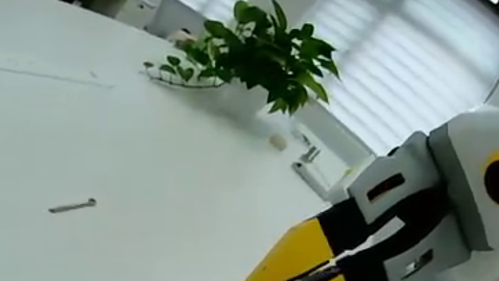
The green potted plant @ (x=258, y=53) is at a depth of seventy-two centimetres.
